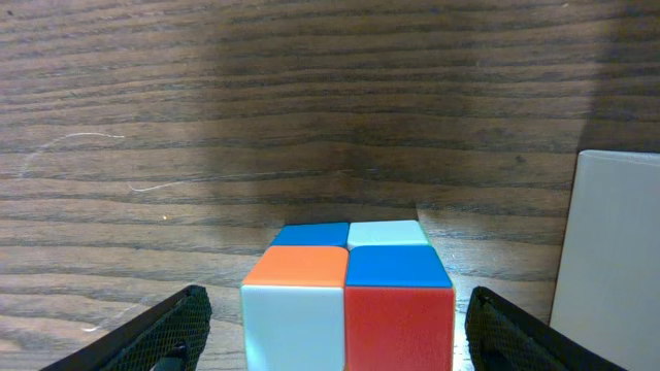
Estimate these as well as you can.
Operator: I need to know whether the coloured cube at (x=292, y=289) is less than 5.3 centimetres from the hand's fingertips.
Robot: yes
